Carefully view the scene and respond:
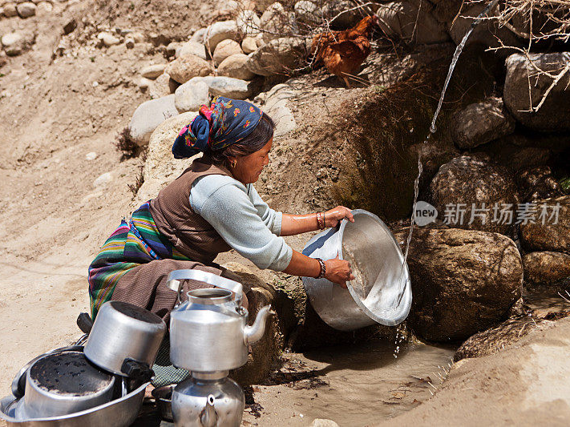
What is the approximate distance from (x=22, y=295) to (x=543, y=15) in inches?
225

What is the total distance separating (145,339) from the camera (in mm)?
2261

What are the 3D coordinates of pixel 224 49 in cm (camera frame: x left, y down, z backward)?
(90, -245, -768)

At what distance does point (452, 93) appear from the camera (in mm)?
5688

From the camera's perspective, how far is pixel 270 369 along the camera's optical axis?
3.47 m

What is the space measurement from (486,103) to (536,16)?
3.16 feet

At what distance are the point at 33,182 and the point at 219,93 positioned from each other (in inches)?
132

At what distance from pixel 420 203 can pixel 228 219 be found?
3157 millimetres

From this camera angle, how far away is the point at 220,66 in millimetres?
7396

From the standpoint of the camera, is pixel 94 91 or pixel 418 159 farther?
pixel 94 91

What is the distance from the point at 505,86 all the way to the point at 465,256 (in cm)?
224

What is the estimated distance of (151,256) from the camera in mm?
2899

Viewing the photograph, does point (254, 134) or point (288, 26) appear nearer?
point (254, 134)

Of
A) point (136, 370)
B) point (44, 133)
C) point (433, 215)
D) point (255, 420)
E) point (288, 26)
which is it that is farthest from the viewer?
point (44, 133)

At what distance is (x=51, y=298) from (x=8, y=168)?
4899 mm

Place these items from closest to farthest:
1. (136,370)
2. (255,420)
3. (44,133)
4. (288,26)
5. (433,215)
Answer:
(136,370)
(255,420)
(433,215)
(288,26)
(44,133)

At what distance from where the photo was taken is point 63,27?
9.72 m

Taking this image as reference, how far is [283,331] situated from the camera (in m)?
3.83

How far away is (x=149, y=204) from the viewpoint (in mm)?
3026

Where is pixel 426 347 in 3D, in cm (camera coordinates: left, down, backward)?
(-114, 107, -419)

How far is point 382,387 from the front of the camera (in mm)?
3390

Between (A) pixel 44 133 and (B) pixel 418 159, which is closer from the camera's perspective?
(B) pixel 418 159

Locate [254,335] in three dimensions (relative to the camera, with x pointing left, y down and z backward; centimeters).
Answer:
(13, 53, -224)
